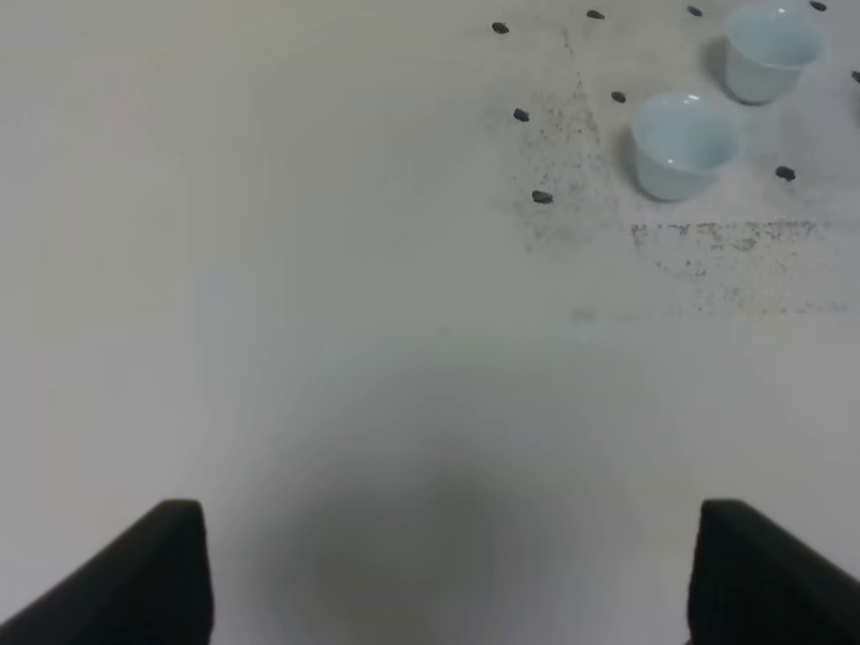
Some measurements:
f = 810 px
In the tool frame, the white cup at [773, 47] is offset from the fingertips by 18.8 centimeters to the right, 3.9 centimeters up and 38.6 centimeters forward.
